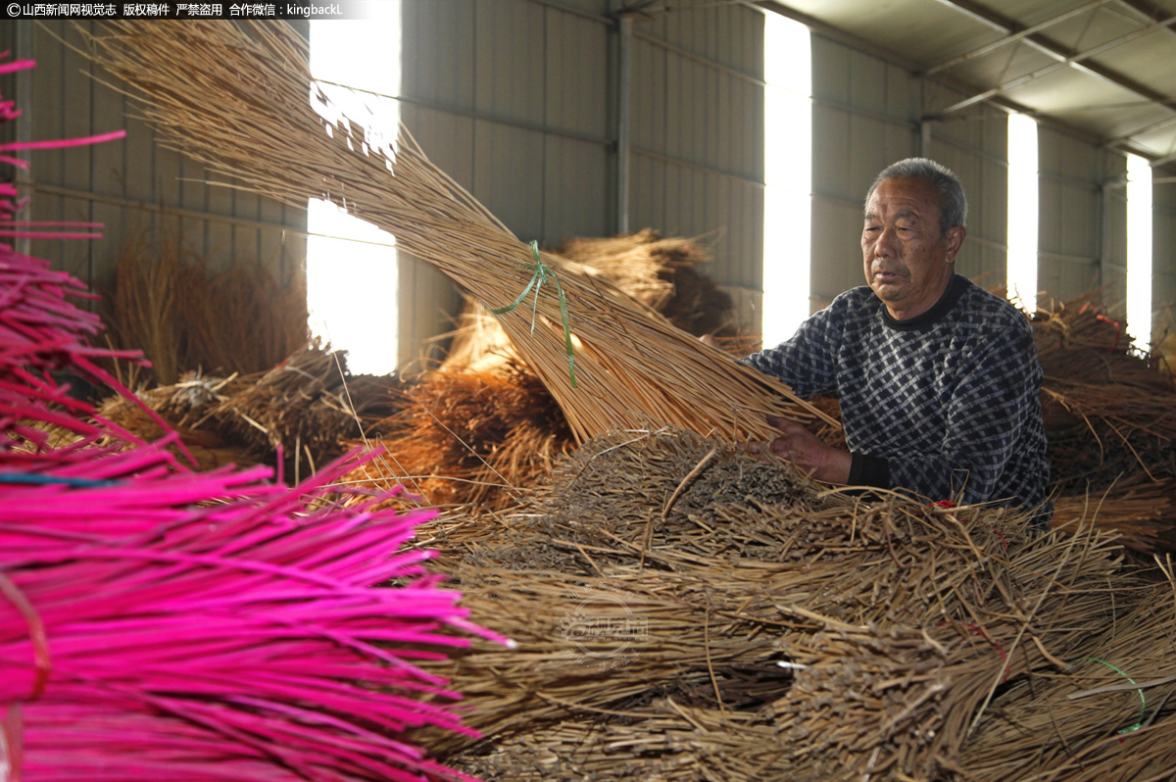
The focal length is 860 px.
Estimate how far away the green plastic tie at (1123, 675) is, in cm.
112.7
